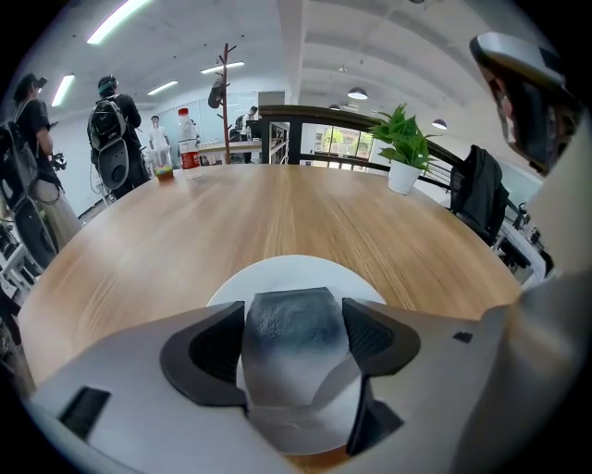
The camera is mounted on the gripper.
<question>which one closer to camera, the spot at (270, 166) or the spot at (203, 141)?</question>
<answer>spot at (270, 166)</answer>
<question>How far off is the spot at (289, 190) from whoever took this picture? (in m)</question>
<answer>0.325</answer>
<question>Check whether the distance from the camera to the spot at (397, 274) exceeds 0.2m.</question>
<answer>no</answer>
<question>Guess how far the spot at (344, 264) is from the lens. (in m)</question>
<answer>0.156</answer>
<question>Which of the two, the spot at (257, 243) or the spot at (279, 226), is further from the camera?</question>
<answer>spot at (279, 226)</answer>
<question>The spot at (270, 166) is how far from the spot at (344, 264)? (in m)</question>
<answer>0.510</answer>
